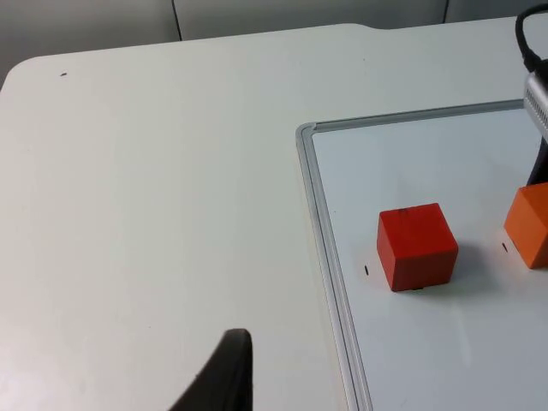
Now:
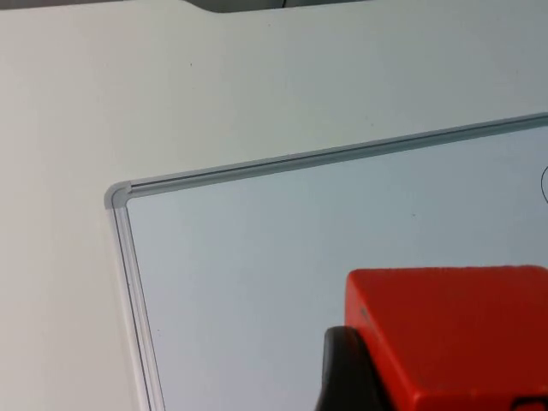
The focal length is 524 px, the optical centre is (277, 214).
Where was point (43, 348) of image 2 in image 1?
[247, 215]
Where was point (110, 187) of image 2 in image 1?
[301, 125]
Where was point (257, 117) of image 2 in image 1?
[419, 88]
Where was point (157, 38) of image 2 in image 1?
[340, 45]
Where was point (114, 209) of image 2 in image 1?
[302, 138]
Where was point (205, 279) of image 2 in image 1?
[372, 183]
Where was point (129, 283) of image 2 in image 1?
[312, 182]
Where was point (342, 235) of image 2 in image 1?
[498, 161]
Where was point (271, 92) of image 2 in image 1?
[431, 74]
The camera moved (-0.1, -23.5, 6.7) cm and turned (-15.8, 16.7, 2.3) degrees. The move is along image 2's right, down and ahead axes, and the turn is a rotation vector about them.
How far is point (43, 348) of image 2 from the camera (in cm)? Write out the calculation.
Same point in image 1: (247, 215)
Lens distortion: small
Corrected for the turn = (247, 215) rotated by (15.8, -16.7, -2.3) degrees = (78, 66)
Disparity in y = 66 - 348 = -282 px
Pixels from centre = 66 - 214 = -148 px
Depth = (focal length × move down - pixels from centre × move ahead) / disparity = (524 × (-23.5) - (-148) × 6.7) / (-282) = (-12314 - (-991.6)) / (-282) = -11322.4 / (-282) = 40.2 cm
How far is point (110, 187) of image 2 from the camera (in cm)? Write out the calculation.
Same point in image 1: (301, 125)
Lens distortion: small
Corrected for the turn = (301, 125) rotated by (15.8, -16.7, -2.3) degrees = (132, -40)
Disparity in y = -40 - 187 = -227 px
Pixels from centre = -40 - 214 = -254 px
Depth = (focal length × move down - pixels from centre × move ahead) / disparity = (524 × (-23.5) - (-254) × 6.7) / (-227) = (-12314 - (-1701.8)) / (-227) = -10612.2 / (-227) = 46.7 cm
